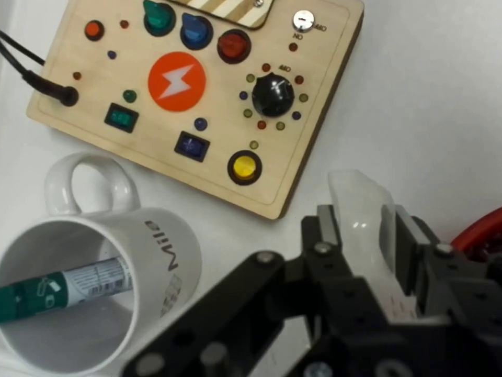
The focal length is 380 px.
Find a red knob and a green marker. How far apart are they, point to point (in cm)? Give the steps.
Red knob: at (234, 45), depth ≈ 24.5 cm
Green marker: at (31, 298), depth ≈ 19.0 cm
Difference across the image ≈ 17.3 cm
Depth difference = 24.5 − 19.0 = 5.5 cm
Distance = √(difference across the image² + depth difference²) = √(17.3² + 5.5²) = 18.2 cm
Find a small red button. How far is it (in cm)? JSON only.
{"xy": [94, 30], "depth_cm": 26.1}
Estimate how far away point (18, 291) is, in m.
0.188
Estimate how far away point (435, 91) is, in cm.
26.4
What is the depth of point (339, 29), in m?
0.242
